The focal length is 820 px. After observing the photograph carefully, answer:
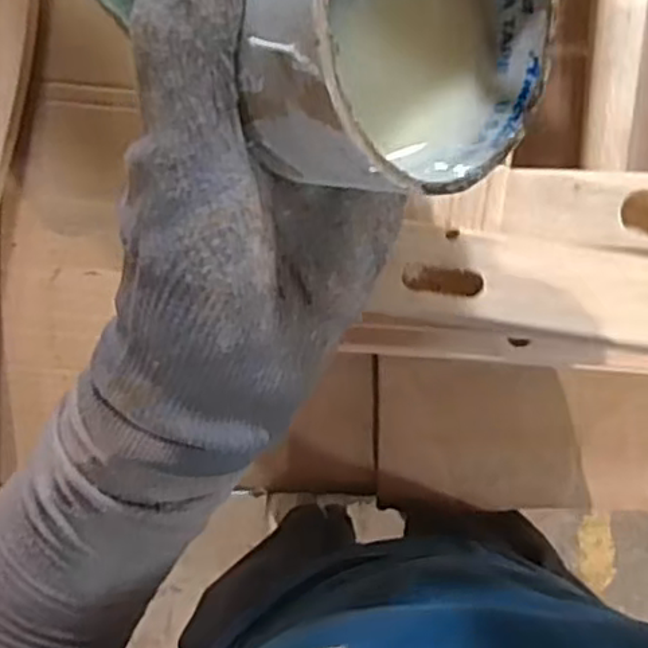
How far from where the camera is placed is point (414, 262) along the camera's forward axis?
0.29 m

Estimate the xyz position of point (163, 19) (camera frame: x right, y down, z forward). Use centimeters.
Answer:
(-3.3, -6.3, 17.7)

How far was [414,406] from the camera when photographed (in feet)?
2.20

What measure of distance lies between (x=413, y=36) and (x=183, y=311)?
0.10 meters

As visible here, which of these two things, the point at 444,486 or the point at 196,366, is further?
the point at 444,486

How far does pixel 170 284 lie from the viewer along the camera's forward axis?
198 mm

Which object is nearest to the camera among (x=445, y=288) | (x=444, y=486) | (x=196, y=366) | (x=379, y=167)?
(x=379, y=167)

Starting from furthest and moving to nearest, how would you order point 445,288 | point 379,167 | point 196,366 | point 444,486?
point 444,486 > point 445,288 > point 196,366 > point 379,167

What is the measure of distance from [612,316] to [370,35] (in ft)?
0.41

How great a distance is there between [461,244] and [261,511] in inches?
43.96

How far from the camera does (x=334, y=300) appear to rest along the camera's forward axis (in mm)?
230

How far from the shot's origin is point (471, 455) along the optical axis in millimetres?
669

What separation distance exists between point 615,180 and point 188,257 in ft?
0.63

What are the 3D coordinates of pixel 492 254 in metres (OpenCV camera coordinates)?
(0.059, -0.023, 0.286)

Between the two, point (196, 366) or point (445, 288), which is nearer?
point (196, 366)

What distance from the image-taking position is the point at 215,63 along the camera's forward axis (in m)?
0.18

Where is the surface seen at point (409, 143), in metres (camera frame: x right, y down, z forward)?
(0.024, -0.049, 0.228)

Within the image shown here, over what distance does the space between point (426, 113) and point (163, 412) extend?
0.356ft

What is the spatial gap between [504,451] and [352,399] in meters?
0.13

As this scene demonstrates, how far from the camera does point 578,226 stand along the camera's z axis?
0.31 metres

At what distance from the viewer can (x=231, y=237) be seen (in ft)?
0.64

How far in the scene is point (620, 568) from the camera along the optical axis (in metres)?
1.40
